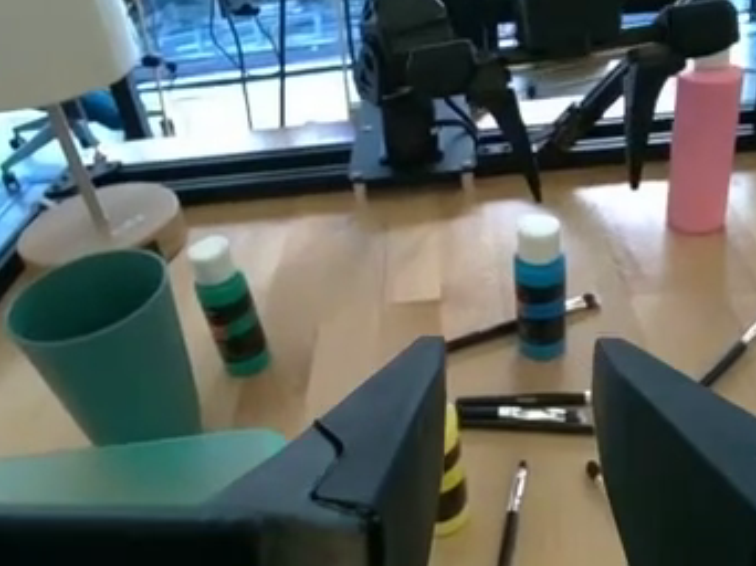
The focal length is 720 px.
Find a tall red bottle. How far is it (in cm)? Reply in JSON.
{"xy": [712, 80], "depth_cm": 53.2}
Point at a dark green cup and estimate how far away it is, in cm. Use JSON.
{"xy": [98, 306], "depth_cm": 42.5}
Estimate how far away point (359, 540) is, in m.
0.054
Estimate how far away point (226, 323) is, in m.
0.482
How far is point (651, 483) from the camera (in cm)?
8.1
